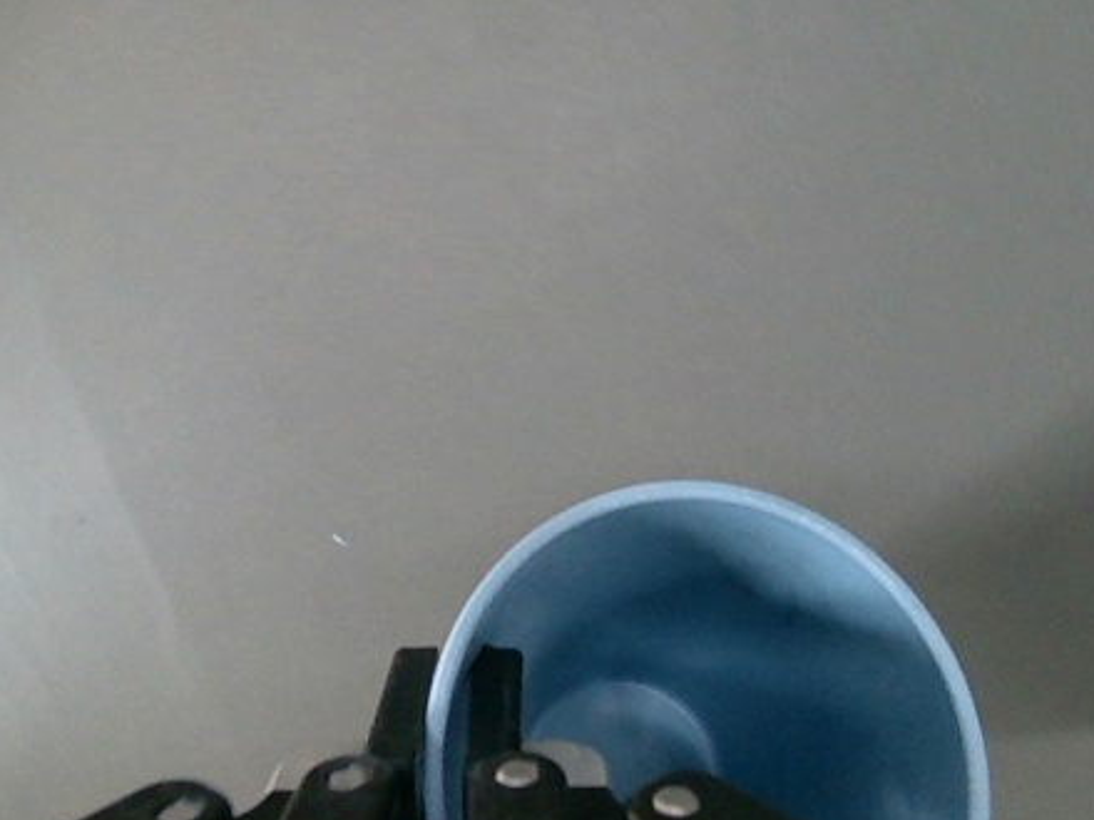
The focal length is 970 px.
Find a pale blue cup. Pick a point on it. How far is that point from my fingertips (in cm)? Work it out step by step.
Where the fingertips would meet: at (459, 747), depth: about 16.4 cm
Pale blue cup: at (697, 622), depth: about 20.1 cm
Forward = object depth - fingertip depth = 20.1 - 16.4 = 3.7 cm
Right of the fingertips: about 4.7 cm
Down from the fingertips: about -1.2 cm
Distance = sqrt(forward^2 + right^2 + down^2) = sqrt(3.7^2 + 4.7^2 + (-1.2)^2) = 6.1 cm
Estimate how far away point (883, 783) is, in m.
0.167
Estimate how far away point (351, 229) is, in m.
0.370
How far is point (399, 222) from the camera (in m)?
0.357
